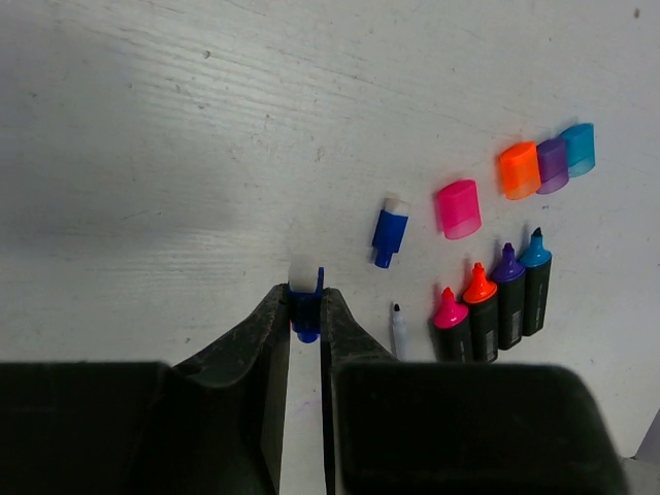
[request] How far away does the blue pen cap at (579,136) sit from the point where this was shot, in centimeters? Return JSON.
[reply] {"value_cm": 27.3}
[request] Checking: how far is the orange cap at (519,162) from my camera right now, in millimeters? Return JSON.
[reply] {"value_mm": 256}
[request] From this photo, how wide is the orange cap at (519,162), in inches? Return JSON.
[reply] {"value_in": 0.9}
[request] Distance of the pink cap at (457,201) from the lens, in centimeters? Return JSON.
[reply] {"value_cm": 24.4}
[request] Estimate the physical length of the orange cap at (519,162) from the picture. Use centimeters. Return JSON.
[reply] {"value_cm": 3.5}
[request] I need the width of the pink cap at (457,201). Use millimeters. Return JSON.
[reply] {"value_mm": 26}
